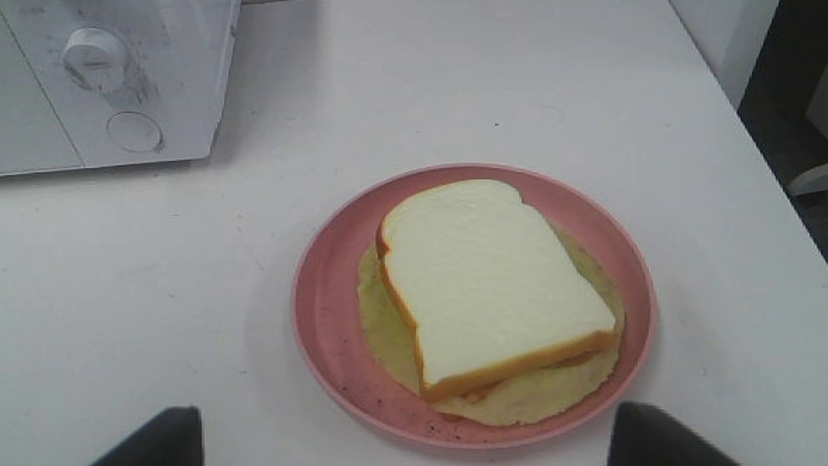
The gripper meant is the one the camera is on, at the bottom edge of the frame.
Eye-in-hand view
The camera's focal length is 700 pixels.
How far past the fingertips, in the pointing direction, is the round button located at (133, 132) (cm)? Looks like 40.4 cm.
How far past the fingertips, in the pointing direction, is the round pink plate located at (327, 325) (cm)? Looks like 28.5 cm.
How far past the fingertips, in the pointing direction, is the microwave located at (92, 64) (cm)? Looks like 35.8 cm.
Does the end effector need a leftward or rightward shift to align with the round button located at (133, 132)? Easy: left.
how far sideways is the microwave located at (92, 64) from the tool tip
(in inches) Best guess: 7.3 in to the left.
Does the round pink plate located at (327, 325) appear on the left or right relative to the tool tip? Left, judging by the image.
